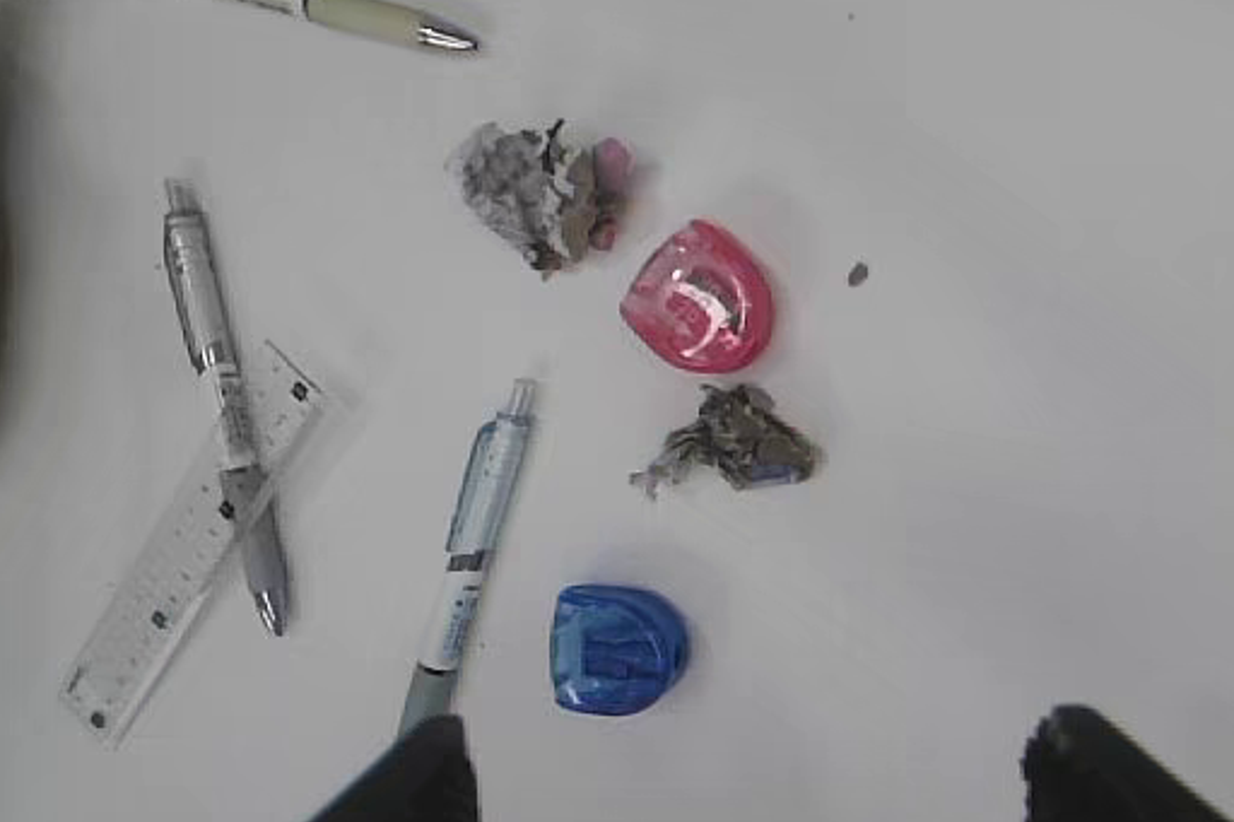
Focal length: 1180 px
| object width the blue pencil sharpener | 4.1 centimetres |
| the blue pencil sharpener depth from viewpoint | 34.7 centimetres |
